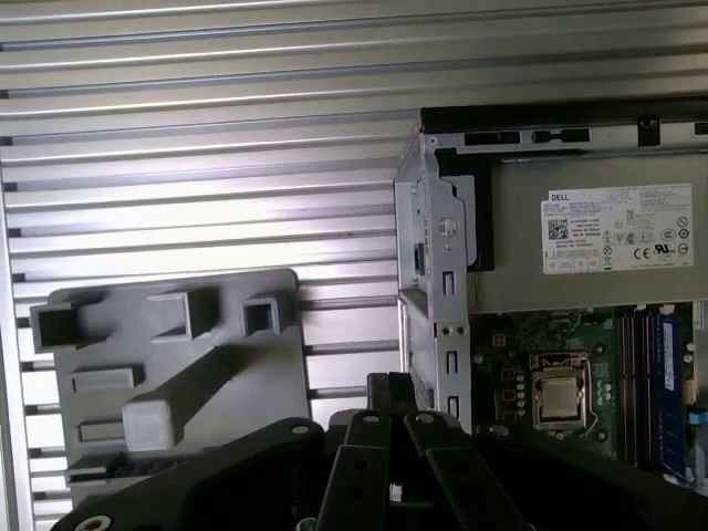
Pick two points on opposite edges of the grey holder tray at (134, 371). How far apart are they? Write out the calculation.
Physical size ≈ 21.9 cm
Edge pixels: (60, 398), (302, 340)
Size in the image = √((302 - 60)² + (398 - 340)²) = 249 px
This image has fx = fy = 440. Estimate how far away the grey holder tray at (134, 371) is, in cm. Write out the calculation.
Distance = focal length × physical size / size in the image = 440 × 21.9 / 249 = 38.7 cm
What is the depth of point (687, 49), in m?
0.36
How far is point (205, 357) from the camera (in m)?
0.34
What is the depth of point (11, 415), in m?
0.39
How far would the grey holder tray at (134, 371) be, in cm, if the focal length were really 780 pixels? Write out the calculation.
Distance = focal length × physical size / size in the image = 780 × 21.9 / 249 = 68.6 cm
